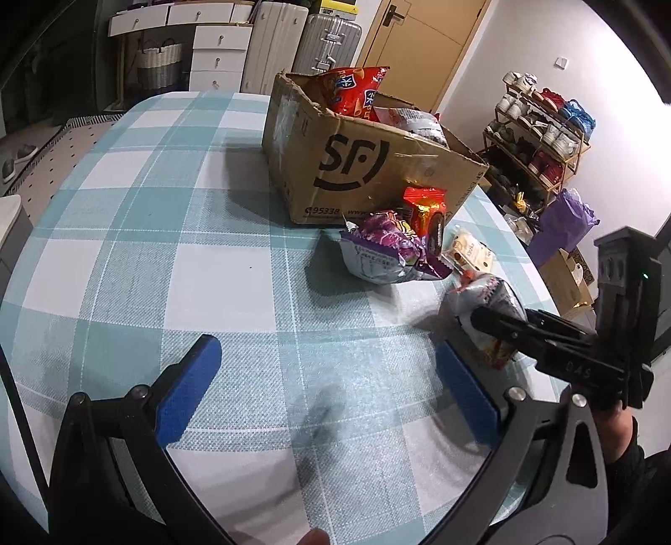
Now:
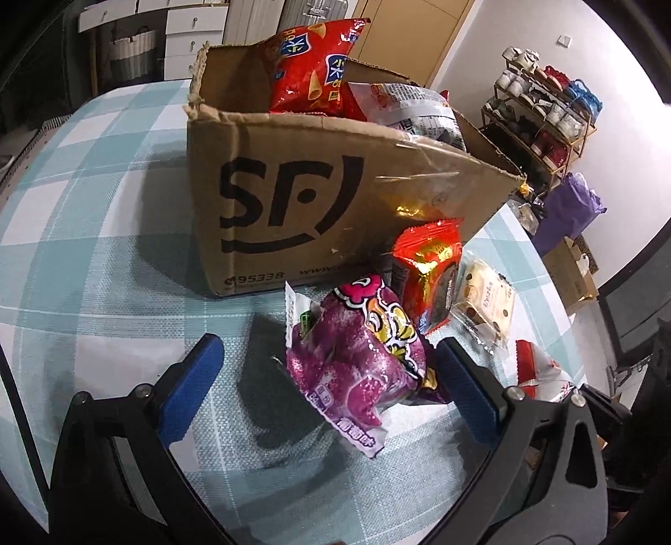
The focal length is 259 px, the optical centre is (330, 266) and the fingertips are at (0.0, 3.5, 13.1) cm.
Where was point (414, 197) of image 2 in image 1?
[414, 168]
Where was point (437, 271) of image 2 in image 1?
[429, 212]
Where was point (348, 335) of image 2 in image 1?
[380, 223]
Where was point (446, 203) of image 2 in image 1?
[434, 176]
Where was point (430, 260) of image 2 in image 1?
[425, 205]
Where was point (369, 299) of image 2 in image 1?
[389, 214]
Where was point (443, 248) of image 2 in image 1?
[434, 203]
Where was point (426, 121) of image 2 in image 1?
[423, 132]
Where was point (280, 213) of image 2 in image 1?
[348, 166]
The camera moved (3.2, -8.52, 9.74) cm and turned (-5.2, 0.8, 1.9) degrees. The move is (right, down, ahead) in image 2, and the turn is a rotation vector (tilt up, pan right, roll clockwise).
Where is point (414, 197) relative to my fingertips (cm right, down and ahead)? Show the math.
In image 1: (414, 168)
Lens distortion: too large to triangulate
Depth ≈ 13.4 cm
Right of the camera ≈ 4.7 cm
Down from the camera ≈ -3.8 cm
Offset = (right, down, depth) − fingertips = (4.7, -3.8, 13.4) − (0.0, 3.5, 13.1) = (4.7, -7.3, 0.3) cm
Between the fingers? no
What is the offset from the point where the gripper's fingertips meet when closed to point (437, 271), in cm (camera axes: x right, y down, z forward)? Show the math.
In image 1: (429, 212)
Lens distortion: too large to triangulate
Depth ≈ 14.8 cm
Right of the camera ≈ 6.5 cm
Down from the camera ≈ 0.3 cm
Offset = (right, down, depth) − fingertips = (6.5, 0.3, 14.8) − (0.0, 3.5, 13.1) = (6.5, -3.2, 1.7) cm
Between the fingers? no
